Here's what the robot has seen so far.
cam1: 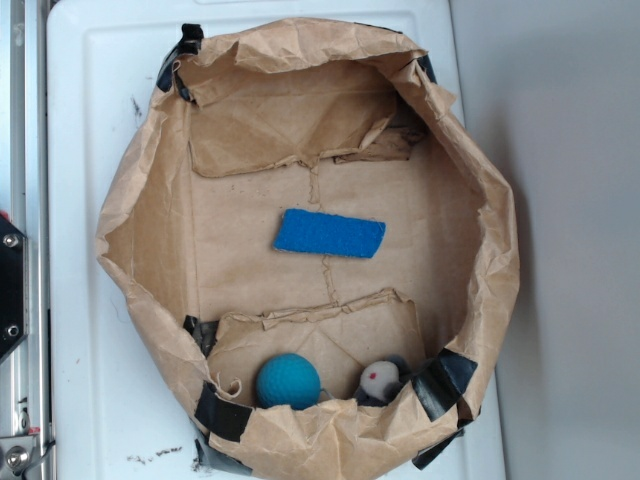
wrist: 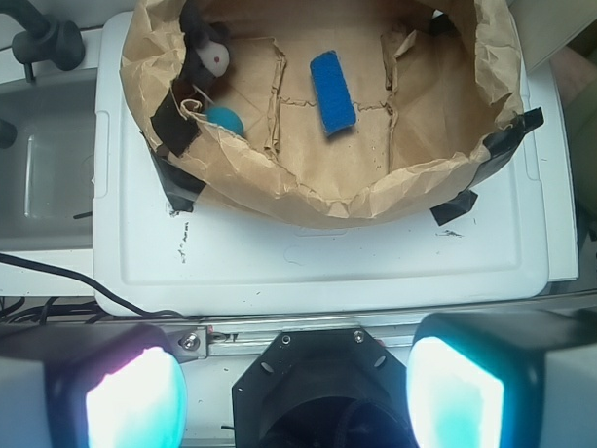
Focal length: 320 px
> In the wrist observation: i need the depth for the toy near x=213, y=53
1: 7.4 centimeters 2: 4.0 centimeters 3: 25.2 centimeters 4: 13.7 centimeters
3
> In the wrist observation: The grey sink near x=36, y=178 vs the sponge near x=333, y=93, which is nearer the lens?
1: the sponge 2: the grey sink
1
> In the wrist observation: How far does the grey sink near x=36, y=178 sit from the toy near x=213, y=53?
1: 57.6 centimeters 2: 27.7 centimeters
2
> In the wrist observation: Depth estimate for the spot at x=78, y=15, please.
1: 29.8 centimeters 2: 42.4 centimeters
1
